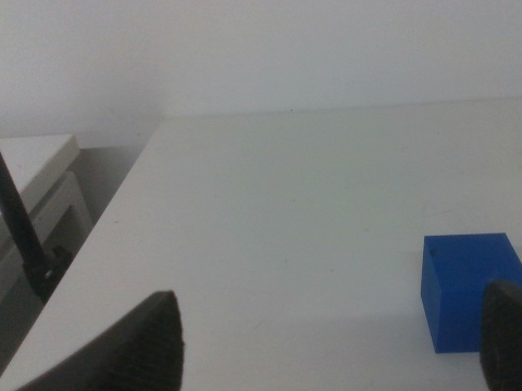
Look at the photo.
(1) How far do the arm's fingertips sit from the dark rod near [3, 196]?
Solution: About 41.0 cm straight-line.
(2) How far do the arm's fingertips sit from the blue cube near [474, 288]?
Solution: About 17.4 cm straight-line.
